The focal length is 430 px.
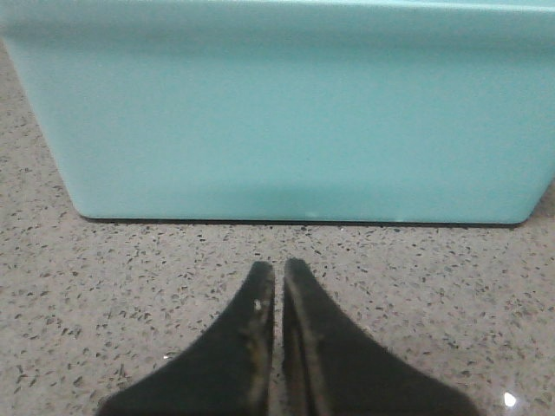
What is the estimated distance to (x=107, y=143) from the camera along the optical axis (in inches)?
6.76

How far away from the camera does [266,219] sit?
0.661ft

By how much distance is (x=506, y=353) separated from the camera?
0.509ft

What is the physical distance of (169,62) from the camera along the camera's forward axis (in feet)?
0.495

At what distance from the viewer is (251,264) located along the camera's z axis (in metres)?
0.185

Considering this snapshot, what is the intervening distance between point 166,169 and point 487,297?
143mm

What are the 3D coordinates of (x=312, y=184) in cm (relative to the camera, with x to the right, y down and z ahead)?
(1.5, -0.3, 18.7)

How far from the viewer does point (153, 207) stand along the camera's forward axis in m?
0.195

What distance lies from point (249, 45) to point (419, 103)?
0.220 feet

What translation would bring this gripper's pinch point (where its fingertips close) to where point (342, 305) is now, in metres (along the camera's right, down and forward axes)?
(0.026, 0.012, 0.053)

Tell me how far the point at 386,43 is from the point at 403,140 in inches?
1.64

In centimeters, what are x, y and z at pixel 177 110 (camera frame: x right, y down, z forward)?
(-3.8, -3.1, 16.3)

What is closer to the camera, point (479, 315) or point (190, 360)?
point (190, 360)

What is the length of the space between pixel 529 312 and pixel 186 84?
0.159 m

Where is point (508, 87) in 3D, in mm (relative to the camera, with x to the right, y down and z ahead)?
(85, -38, 160)

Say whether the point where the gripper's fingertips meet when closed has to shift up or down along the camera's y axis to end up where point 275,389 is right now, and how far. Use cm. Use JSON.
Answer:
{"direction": "down", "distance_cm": 3.2}

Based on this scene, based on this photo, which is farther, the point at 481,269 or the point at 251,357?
the point at 481,269

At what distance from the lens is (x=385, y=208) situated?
0.646 feet

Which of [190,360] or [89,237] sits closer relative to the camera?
[190,360]

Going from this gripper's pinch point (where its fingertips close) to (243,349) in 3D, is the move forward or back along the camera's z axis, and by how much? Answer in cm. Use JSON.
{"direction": "back", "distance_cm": 4.8}

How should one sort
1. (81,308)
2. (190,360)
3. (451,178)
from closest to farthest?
1. (190,360)
2. (81,308)
3. (451,178)

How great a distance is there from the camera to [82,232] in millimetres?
197

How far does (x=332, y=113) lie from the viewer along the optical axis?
0.538 ft

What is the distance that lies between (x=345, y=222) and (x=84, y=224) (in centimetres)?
12.4

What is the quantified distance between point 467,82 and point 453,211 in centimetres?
6.5

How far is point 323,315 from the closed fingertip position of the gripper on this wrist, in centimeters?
3.7

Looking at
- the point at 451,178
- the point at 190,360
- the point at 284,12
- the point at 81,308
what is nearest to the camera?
the point at 190,360
